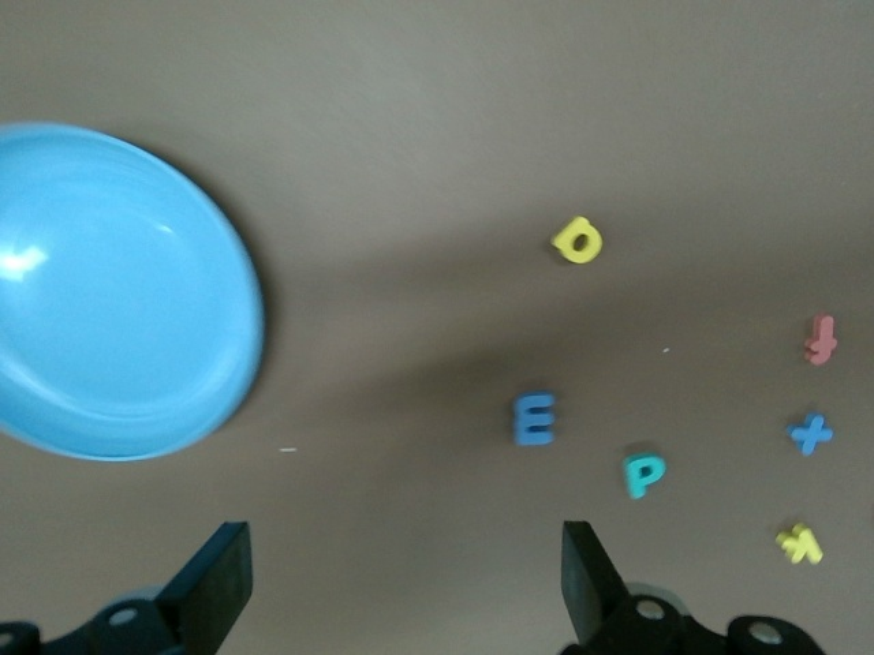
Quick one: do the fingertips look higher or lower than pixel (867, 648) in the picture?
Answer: Higher
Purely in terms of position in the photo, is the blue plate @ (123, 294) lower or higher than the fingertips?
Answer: Higher
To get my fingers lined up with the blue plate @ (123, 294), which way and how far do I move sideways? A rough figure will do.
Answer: Left by 18 centimetres
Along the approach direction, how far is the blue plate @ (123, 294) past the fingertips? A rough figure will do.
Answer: 16 centimetres
